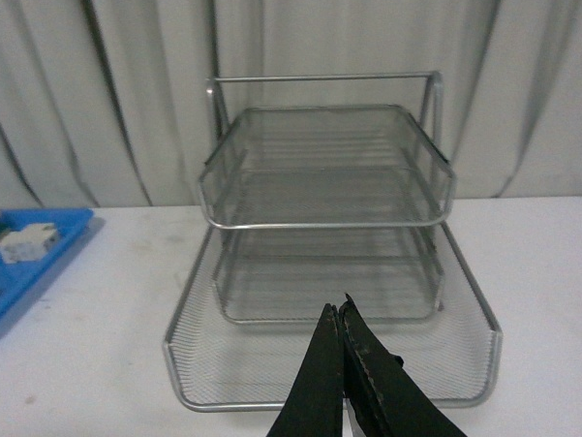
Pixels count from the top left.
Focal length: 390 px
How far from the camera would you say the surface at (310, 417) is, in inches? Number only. 2.5
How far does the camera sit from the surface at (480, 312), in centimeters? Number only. 31.1
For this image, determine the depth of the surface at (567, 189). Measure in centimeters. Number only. 69.6
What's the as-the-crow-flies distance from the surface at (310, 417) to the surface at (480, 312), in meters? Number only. 0.294
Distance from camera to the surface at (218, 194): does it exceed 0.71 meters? nope
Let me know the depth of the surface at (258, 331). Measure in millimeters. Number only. 474
